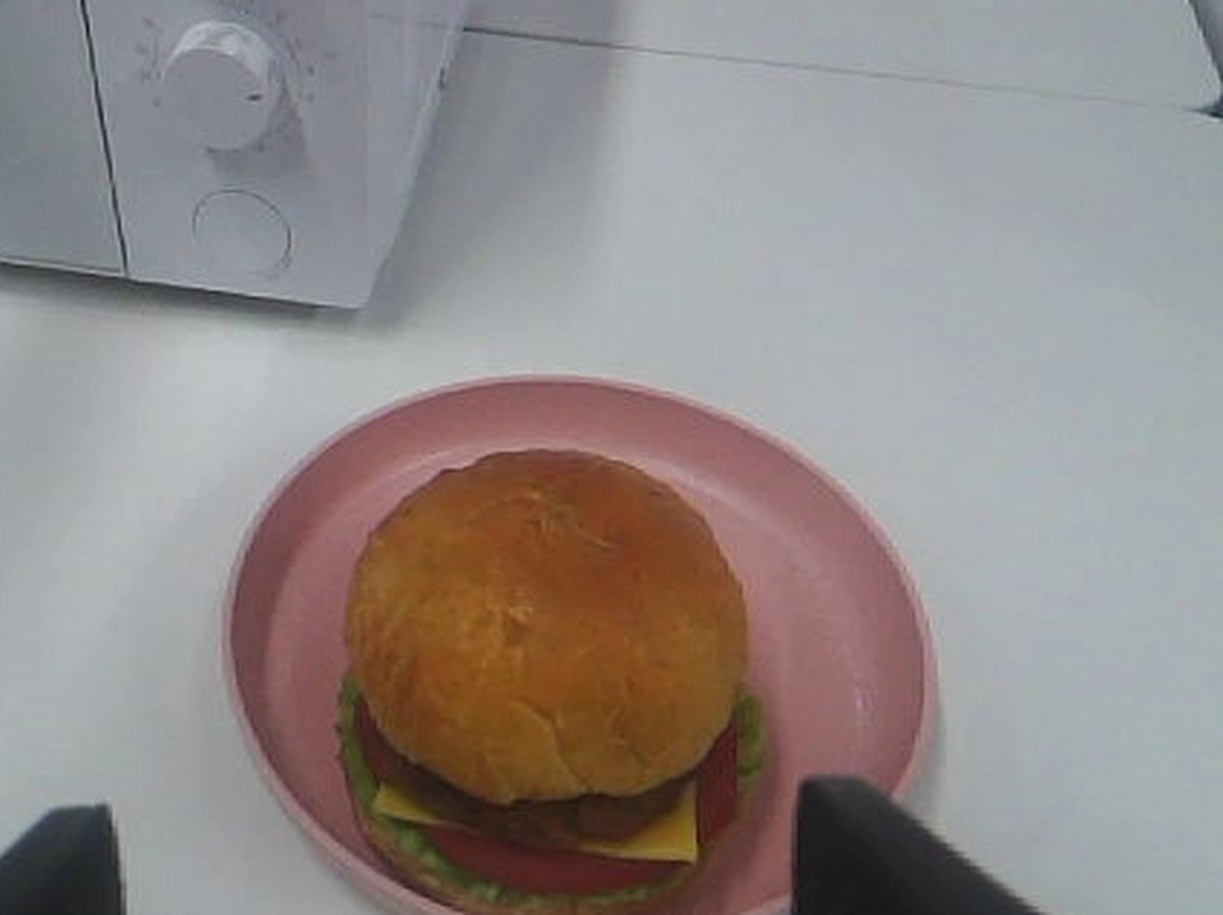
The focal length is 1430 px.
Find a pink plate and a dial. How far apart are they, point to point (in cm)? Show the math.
Pink plate: at (838, 668), depth ≈ 43.6 cm
Dial: at (220, 79), depth ≈ 45.1 cm
Gap in the image plane ≈ 26.3 cm
Depth gap = 45.1 − 43.6 = 1.5 cm
Total distance = √(gap in the image plane² + depth gap²) = √(26.3² + 1.5²) = 26.3 cm
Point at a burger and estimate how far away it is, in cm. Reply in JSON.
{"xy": [551, 746], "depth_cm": 33.5}
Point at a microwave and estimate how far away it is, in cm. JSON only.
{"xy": [156, 79], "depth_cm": 47.4}
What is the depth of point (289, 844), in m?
0.399
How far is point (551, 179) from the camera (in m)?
0.623
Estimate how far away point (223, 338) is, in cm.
54.5
